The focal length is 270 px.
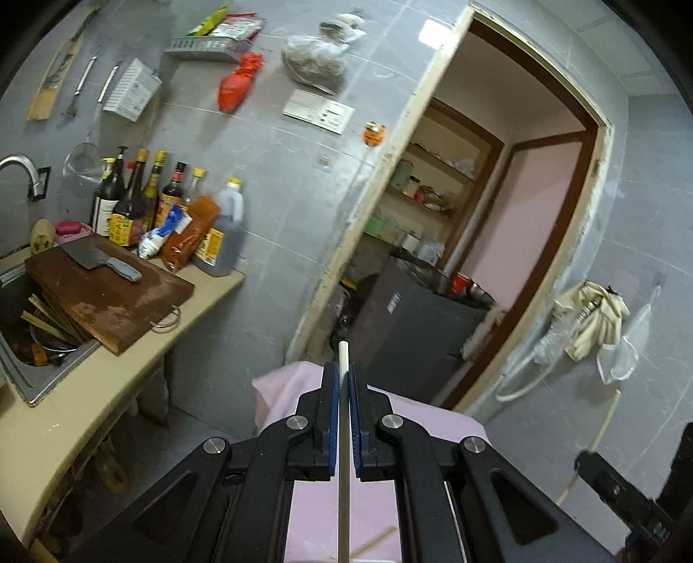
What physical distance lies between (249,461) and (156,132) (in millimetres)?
945

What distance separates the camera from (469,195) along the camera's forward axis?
1755 millimetres

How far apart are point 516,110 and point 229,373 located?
8.107ft

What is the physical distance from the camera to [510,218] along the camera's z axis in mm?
1363

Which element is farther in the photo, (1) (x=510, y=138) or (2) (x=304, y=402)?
(1) (x=510, y=138)

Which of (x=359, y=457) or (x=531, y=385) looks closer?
(x=359, y=457)

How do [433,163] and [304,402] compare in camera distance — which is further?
[433,163]

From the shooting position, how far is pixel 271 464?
6.0 centimetres

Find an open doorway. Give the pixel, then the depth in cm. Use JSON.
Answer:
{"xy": [497, 195], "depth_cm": 157.0}

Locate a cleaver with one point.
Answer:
(100,259)

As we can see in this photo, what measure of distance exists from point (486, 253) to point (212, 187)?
1573mm

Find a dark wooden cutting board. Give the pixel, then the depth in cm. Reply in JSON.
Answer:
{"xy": [113, 298], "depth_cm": 34.0}

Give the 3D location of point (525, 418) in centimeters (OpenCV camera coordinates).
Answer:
(67.1, 42.5, 73.8)

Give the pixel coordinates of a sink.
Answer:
[26,381]

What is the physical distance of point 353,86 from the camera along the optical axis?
534 millimetres

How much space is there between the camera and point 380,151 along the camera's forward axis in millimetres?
611

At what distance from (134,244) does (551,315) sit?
132.8cm

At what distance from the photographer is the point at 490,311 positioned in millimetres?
1197

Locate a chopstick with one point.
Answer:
[342, 454]

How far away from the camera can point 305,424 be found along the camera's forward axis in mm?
77

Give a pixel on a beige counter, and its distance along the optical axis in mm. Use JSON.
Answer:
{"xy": [208, 295], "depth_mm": 559}

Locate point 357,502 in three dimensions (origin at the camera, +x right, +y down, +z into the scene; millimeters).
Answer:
(22, 274, 290)

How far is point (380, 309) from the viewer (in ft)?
4.496
